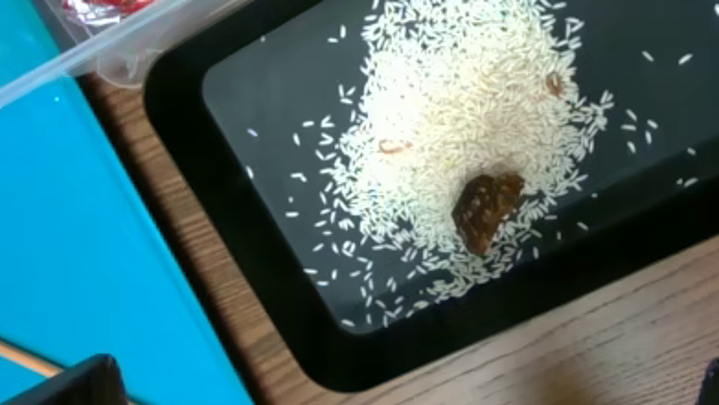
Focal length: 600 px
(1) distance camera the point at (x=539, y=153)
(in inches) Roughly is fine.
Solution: 11 in
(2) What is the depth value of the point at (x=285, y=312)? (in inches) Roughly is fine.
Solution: 12 in
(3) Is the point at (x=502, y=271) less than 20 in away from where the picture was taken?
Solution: yes
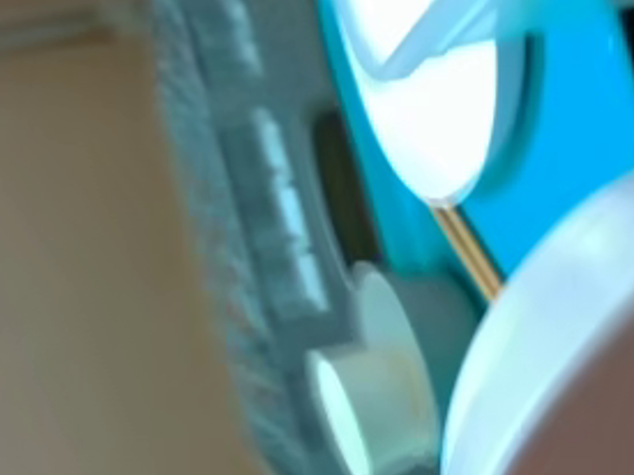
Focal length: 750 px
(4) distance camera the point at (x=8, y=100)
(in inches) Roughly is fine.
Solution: 39 in
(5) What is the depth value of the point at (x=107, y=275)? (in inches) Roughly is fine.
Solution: 39 in
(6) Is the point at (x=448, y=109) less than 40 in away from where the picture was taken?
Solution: yes
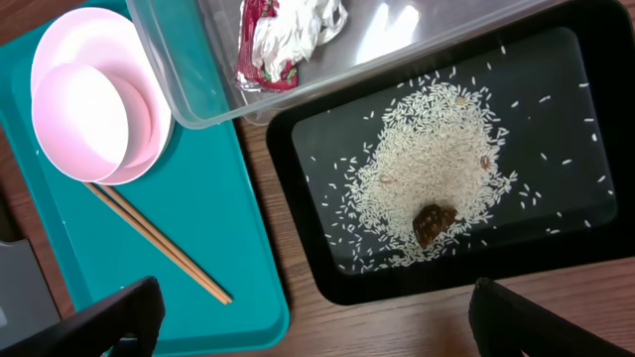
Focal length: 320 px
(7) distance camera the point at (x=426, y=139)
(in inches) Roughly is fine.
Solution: 11 in
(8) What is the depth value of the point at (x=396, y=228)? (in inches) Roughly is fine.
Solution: 12 in
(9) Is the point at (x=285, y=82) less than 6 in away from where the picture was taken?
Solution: no
